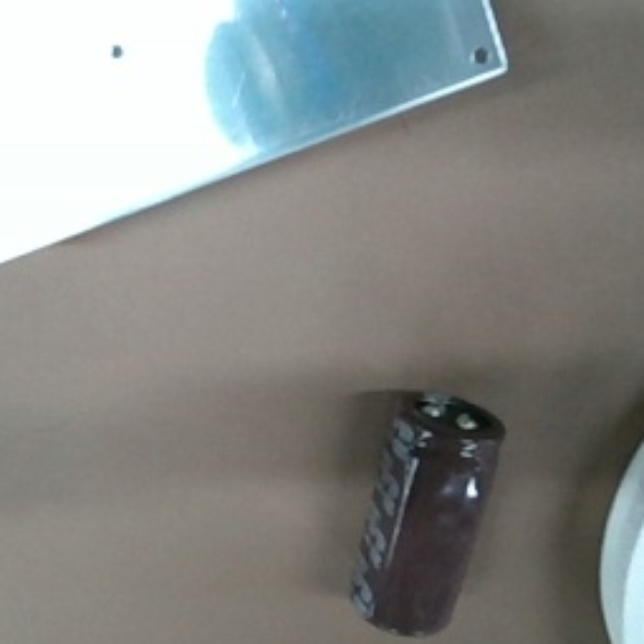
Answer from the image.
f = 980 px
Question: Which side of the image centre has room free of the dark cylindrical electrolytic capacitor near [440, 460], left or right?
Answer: Left

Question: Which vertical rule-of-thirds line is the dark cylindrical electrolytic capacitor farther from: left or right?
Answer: Left

